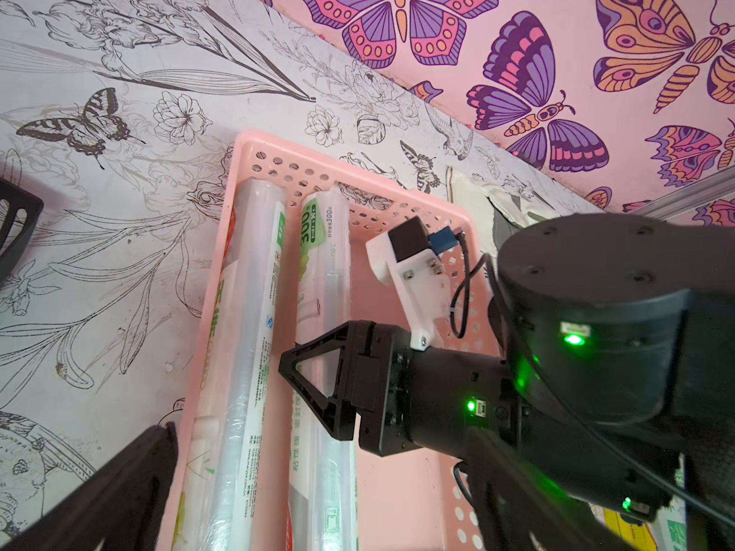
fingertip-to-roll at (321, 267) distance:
169 mm.
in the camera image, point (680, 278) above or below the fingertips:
Above.
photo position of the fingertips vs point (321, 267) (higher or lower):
Lower.
